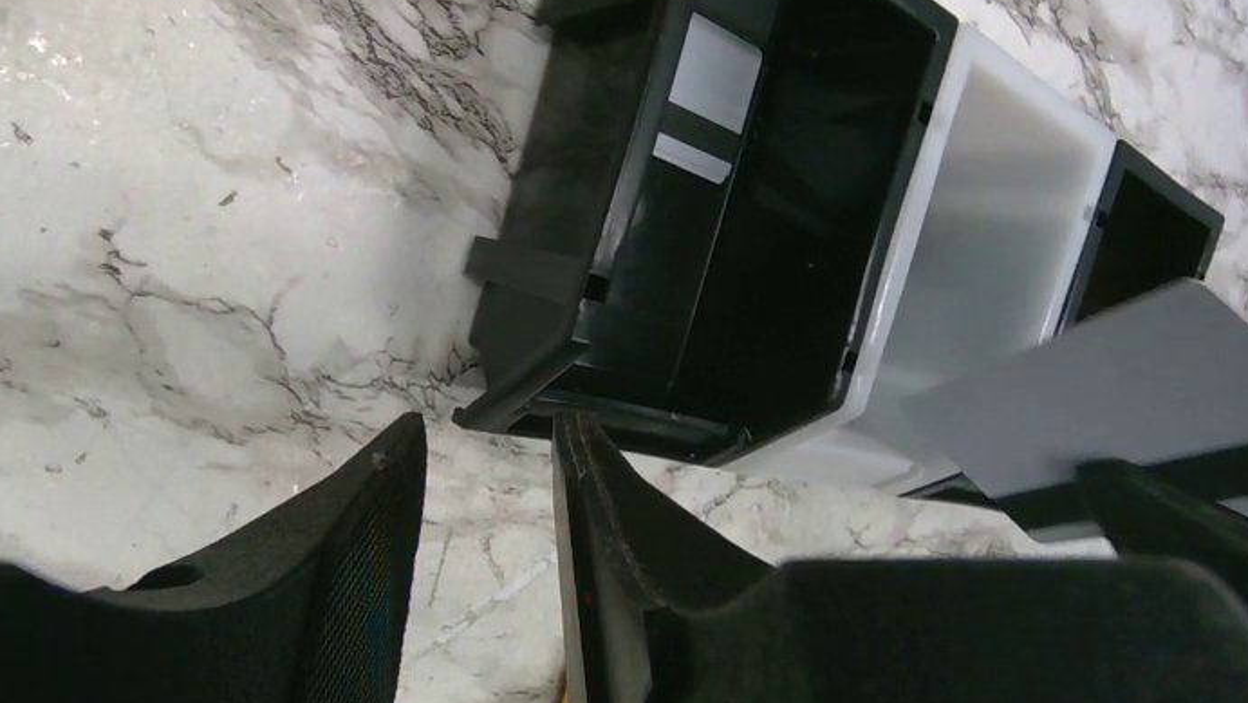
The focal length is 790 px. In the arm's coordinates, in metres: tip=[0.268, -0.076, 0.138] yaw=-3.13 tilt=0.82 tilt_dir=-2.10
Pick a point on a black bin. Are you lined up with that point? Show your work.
Black bin: at (676, 270)
Going straight down, the gripper lands at: (316, 319)
Gap right in the picture ≈ 0.150 m
Gap up in the picture ≈ 0.007 m
Picture right, in the arm's axes = (cos(yaw), sin(yaw)) = (cos(-3.13), sin(-3.13)) = (-1.000, -0.012)
Picture up, in the arm's axes = (-sin(yaw), cos(yaw)) = (0.012, -1.000)
Move = gap right · picture right + gap up · picture up = 0.150 · (-1.000, -0.012) + 0.007 · (0.012, -1.000) = (-0.150, -0.009) m
New position = tip + move = (0.268, -0.076) + (-0.150, -0.009) = (0.118, -0.085) m
Length of the move = √((-0.150)² + (-0.009)²) = 0.150 m
Lined up (within 0.02 m)? 0.150 ≥ 0.02, so no
